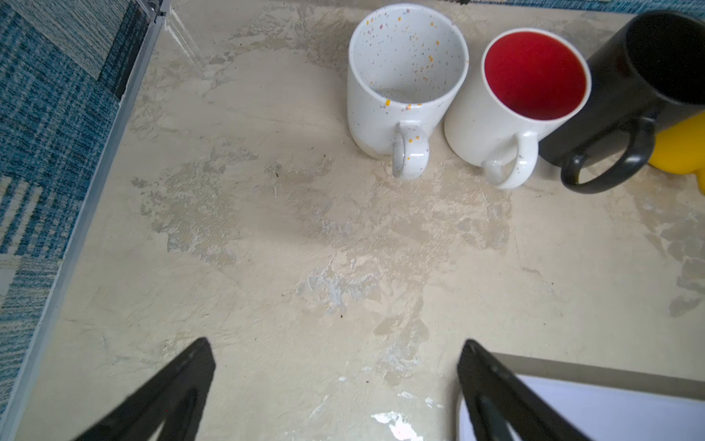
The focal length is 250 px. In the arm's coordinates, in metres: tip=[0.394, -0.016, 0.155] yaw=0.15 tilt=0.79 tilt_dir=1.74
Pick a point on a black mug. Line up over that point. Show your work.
Black mug: at (628, 117)
Going straight down, the gripper lands at: (339, 324)
Offset right in the picture ≈ 0.222 m
Offset up in the picture ≈ 0.141 m
Picture right, in the arm's axes = (cos(yaw), sin(yaw)) = (cos(0.15), sin(0.15)) = (0.989, 0.149)
Picture up, in the arm's axes = (-sin(yaw), cos(yaw)) = (-0.149, 0.989)
Move = offset right · picture right + offset up · picture up = 0.222 · (0.989, 0.149) + 0.141 · (-0.149, 0.989) = (0.199, 0.173) m
Goal = tip + move = (0.394, -0.016) + (0.199, 0.173) = (0.593, 0.157) m
Length of the move = √(0.199² + 0.173²) = 0.264 m
Lined up already (within 0.02 m)? 0.264 ≥ 0.02, so no
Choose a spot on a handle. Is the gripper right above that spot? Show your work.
Handle: at (527, 138)
Going straight down, the gripper lands at: (339, 324)
Offset right in the picture ≈ 0.148 m
Offset up in the picture ≈ 0.130 m
Picture right, in the arm's axes = (cos(yaw), sin(yaw)) = (cos(0.15), sin(0.15)) = (0.989, 0.149)
Picture up, in the arm's axes = (-sin(yaw), cos(yaw)) = (-0.149, 0.989)
Move = offset right · picture right + offset up · picture up = 0.148 · (0.989, 0.149) + 0.130 · (-0.149, 0.989) = (0.127, 0.151) m
Goal = tip + move = (0.394, -0.016) + (0.127, 0.151) = (0.521, 0.135) m
Length of the move = √(0.127² + 0.151²) = 0.197 m
Lined up (within 0.02 m)? 0.197 ≥ 0.02, so no
